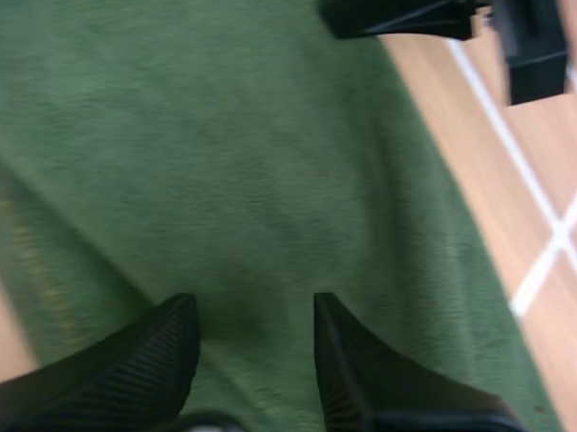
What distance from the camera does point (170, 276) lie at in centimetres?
12.7

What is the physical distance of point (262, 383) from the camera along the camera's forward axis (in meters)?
0.122

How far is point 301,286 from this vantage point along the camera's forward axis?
14.8 cm

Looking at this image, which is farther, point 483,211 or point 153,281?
point 483,211

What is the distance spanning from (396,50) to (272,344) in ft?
0.625

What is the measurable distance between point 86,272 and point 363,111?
0.146 m

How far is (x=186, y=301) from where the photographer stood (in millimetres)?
102

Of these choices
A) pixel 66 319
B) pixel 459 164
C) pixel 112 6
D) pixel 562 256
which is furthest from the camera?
pixel 562 256

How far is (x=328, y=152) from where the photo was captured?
0.573ft

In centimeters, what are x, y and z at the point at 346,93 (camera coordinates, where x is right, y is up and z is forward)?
(3.0, 6.3, 19.0)

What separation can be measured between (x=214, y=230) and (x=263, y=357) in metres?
0.046

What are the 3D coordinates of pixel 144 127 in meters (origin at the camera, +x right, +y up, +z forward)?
(-0.054, 0.033, 0.139)

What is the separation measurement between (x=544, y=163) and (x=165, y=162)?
0.943 ft

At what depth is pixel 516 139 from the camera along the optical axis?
272 millimetres

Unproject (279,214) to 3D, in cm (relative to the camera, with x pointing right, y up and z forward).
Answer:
(-0.4, 0.1, 15.7)

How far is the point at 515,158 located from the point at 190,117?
0.778ft

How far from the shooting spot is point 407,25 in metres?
0.184

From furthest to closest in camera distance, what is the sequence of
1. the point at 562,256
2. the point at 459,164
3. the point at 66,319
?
the point at 562,256 > the point at 459,164 > the point at 66,319

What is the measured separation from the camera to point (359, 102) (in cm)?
19.2

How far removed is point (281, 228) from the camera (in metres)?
0.156

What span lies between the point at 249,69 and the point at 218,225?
3.12 inches

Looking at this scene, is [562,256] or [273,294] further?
[562,256]

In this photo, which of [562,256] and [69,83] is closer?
[69,83]
